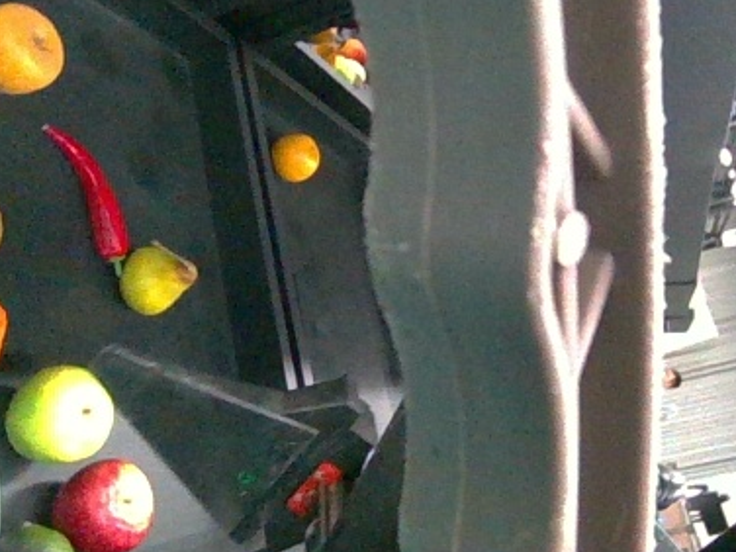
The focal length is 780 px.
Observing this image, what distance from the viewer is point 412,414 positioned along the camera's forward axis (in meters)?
0.06

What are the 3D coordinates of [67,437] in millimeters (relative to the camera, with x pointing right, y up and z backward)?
(-219, -118, -585)

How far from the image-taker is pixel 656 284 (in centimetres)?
6.3

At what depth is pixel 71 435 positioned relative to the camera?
23.06 inches

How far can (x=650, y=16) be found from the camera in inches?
2.36

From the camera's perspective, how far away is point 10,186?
0.65 m

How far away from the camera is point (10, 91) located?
0.68 meters

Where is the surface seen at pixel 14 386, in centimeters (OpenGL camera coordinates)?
(-27.0, -8.4, -61.1)

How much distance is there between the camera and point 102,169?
76.9 centimetres

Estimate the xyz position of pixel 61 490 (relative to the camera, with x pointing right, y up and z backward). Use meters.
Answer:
(-0.230, -0.161, -0.603)

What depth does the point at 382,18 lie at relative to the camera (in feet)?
0.20

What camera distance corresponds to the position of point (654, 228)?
0.06 meters
